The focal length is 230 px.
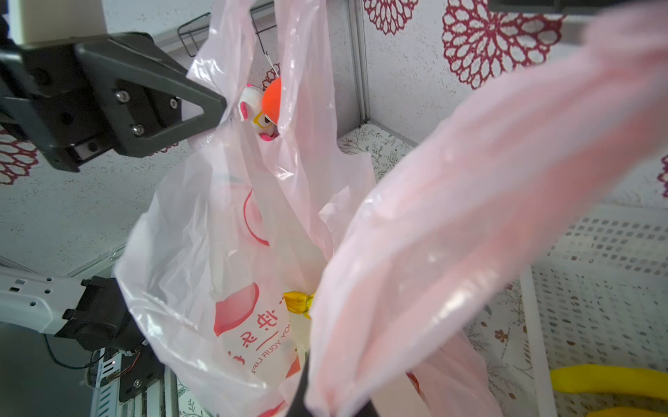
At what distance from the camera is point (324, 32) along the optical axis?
0.171 m

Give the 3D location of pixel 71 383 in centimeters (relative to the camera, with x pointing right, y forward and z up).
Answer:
(-48.9, 43.8, -31.5)

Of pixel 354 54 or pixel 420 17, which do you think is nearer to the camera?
pixel 420 17

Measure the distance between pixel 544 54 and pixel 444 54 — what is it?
0.609ft

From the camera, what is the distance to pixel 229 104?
0.155m

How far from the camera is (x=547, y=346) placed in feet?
1.080

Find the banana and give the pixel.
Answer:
[297, 303]

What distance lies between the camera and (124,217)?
0.635 m

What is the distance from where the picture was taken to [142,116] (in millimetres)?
154

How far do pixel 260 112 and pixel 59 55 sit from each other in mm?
462

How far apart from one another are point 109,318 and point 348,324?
49.0 cm

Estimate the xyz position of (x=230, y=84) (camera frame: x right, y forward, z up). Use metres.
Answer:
(-0.065, 0.151, 0.072)

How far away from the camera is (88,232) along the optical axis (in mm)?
609

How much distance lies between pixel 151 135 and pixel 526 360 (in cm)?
49.8

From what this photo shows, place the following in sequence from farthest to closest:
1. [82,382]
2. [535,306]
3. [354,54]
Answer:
[354,54]
[82,382]
[535,306]

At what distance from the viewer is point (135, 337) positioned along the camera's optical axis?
427 mm

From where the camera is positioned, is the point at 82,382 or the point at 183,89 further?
the point at 82,382

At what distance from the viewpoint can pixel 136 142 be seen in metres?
0.158
